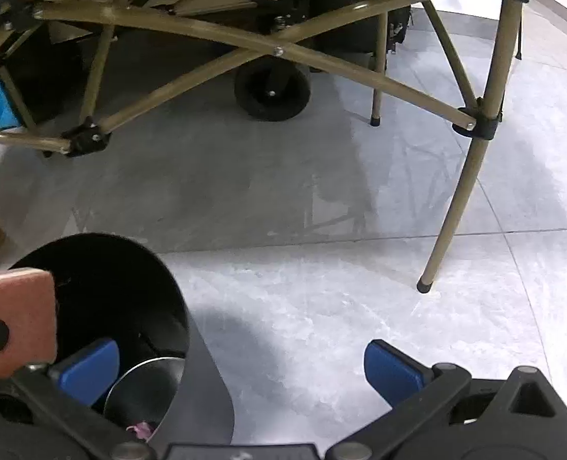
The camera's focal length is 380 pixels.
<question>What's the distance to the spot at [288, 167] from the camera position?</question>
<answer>752 mm.</answer>
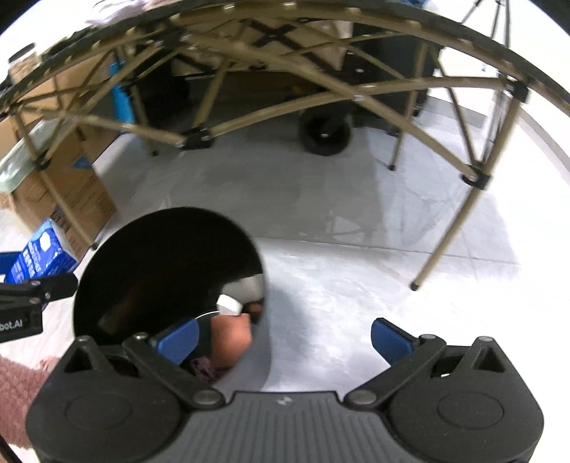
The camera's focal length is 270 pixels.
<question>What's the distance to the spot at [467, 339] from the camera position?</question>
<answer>463 mm.</answer>
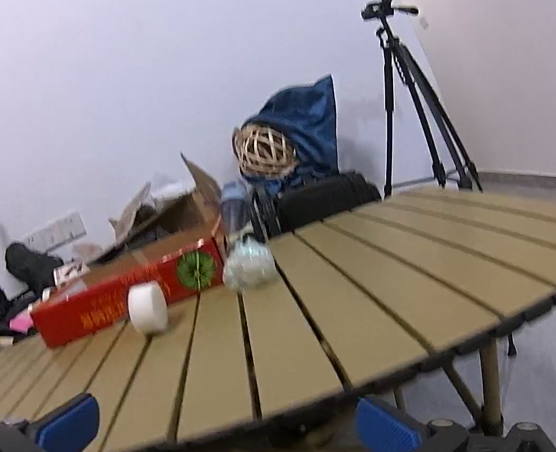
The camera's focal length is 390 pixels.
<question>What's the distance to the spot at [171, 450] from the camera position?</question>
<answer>215 mm.</answer>
